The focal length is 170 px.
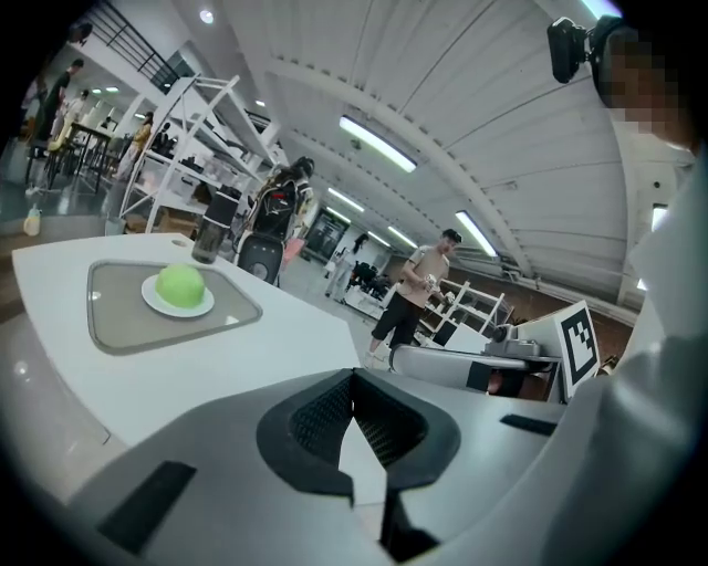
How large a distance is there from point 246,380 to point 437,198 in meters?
3.651

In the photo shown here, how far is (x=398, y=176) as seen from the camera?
2898 millimetres

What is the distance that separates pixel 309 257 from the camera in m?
4.816

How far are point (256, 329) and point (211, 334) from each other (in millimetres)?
103

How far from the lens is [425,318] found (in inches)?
167.40

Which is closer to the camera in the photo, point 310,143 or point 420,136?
point 420,136

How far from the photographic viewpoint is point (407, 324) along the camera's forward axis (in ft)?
5.898

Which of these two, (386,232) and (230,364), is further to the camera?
(386,232)

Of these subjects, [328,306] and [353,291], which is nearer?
[328,306]

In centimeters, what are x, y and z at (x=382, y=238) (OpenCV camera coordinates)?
(91.4, -142.5, 503.1)

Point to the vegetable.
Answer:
(181, 284)

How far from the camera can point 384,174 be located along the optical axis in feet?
10.148

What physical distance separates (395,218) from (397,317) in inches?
148.94

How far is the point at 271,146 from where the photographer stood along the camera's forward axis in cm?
267.0

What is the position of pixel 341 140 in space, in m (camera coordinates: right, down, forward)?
(-0.223, -2.815, 2.685)

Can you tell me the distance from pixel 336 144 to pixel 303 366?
156.64 inches

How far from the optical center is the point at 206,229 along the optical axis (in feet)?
1.297

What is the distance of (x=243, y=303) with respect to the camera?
391 millimetres
